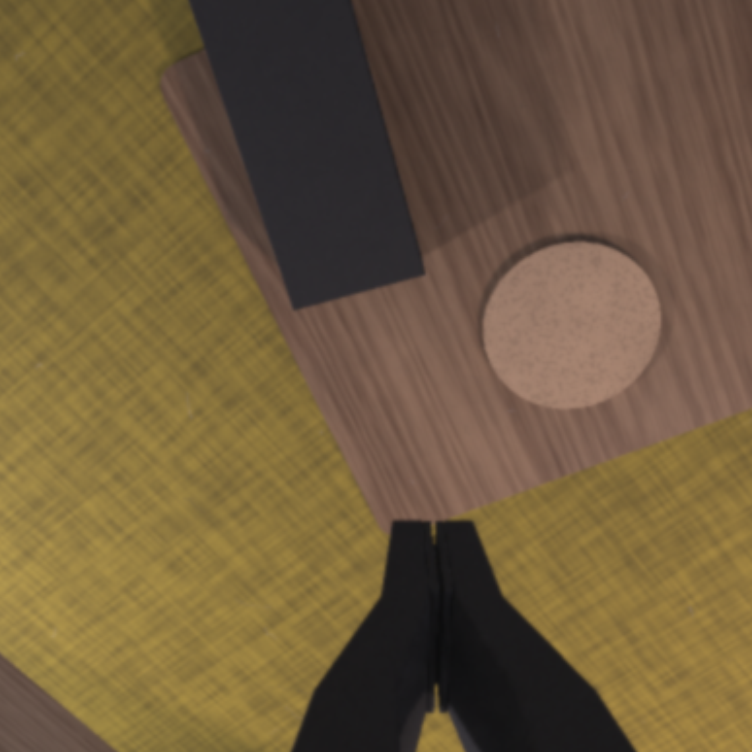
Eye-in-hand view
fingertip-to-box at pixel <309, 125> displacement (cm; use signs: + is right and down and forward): (-4.1, -7.3, +21.6)
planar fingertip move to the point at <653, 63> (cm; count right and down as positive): (+12.6, -10.1)
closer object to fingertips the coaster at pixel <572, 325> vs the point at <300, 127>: point at <300, 127>
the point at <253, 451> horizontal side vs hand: left
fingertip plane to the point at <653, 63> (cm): 25.1
